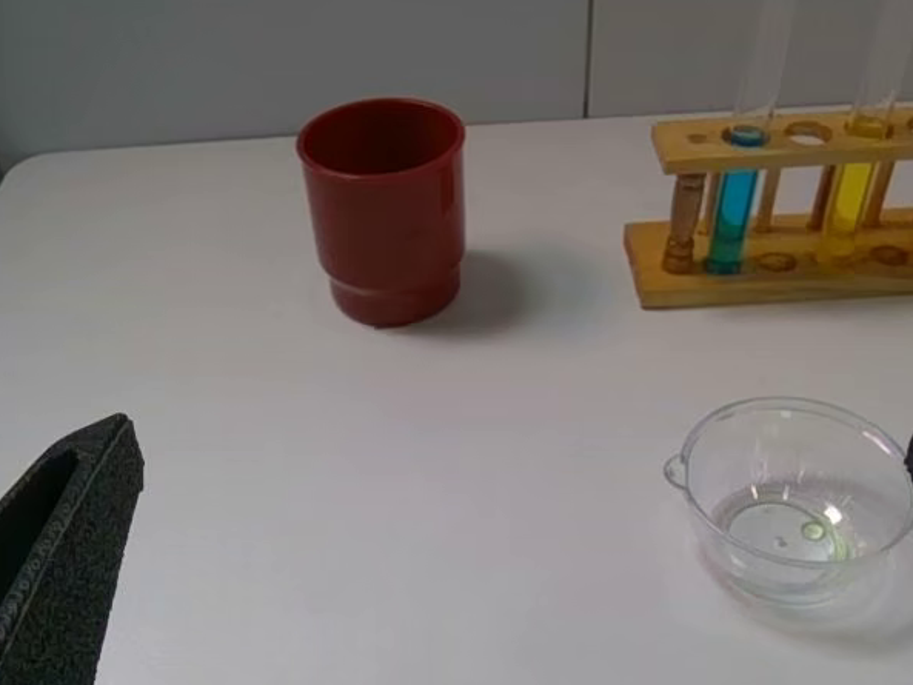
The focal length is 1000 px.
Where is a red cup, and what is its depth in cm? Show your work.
Pixel: (381, 142)
Endpoints: (372, 99), (418, 321)
Size in pixels = sqrt((418 - 372)^2 + (321 - 99)^2) = 227 px
Physical size ≈ 11.6 cm
Depth = focal length * physical size / size in pixels = 1000 * 11.6 / 227 = 51.1 cm
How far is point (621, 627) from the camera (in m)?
0.380
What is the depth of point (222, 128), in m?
0.675
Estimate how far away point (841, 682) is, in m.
0.359
